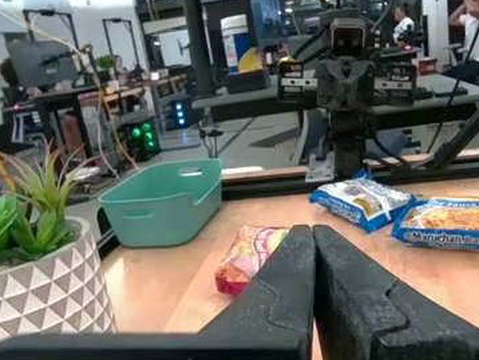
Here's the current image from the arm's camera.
Prompt: Which of the potted green plant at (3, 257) or the blue-and-white plastic Maruchan noodle packet at (462, 224) could the wrist camera touch with a shorter straight move?
Response: the potted green plant

Prompt: If I flick the potted green plant sideways toward whichever left-or-right border of the image is closest, does it go right or left?
Response: left

Prompt: To pass between the potted green plant and the blue-and-white plastic Maruchan noodle packet at (462, 224) without going around either, which side of the blue-and-white plastic Maruchan noodle packet at (462, 224) should the fingers skim past, left or right?
Response: left

Prompt: If the robot turned its wrist camera as little as possible so that the blue-and-white plastic Maruchan noodle packet at (462, 224) just slipped out of view, would it turn right or left?
Response: left

